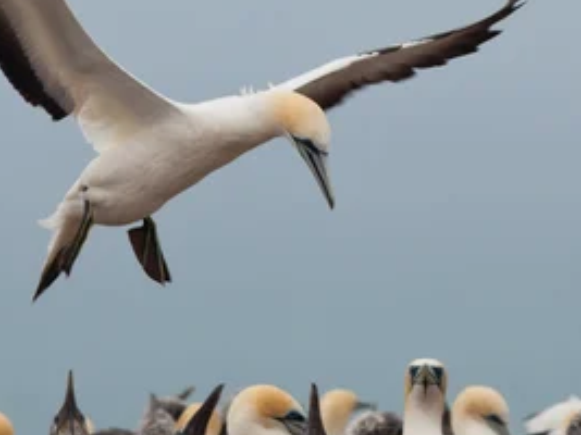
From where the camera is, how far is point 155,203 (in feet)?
83.3

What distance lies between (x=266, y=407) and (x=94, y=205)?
11.1 ft

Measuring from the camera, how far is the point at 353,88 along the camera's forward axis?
1132 inches

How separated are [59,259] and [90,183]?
1.86ft

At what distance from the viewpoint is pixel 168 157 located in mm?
24793

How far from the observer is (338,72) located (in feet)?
92.4

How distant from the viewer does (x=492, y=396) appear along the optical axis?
87.6 ft

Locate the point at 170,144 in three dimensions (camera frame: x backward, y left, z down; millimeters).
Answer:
(-24778, 710, -432)

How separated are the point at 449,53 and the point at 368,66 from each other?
0.84 metres

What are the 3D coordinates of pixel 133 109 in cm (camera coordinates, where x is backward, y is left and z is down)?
(-2502, 94, -65)

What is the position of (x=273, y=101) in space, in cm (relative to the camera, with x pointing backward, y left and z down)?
(-2416, 10, -67)

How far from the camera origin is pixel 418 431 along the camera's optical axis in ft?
69.7

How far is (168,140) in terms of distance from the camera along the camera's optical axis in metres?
24.8

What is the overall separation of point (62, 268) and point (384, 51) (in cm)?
366

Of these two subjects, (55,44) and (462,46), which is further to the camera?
(462,46)

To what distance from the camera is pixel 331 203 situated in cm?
2310

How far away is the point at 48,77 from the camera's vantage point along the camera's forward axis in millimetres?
25221

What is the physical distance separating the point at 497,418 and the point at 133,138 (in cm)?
331

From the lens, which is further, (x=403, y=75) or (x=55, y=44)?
(x=403, y=75)

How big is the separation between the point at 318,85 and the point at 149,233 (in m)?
1.82
